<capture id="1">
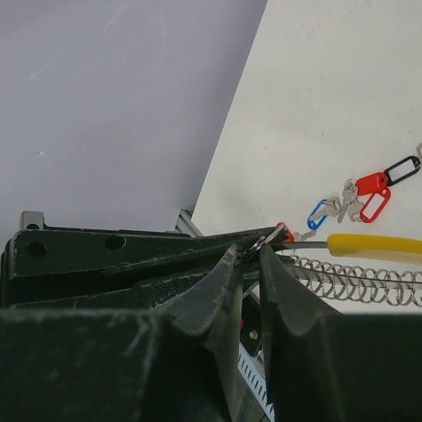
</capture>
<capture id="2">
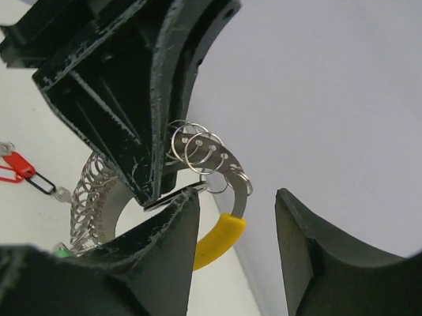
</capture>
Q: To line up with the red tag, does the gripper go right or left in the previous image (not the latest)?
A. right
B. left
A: A
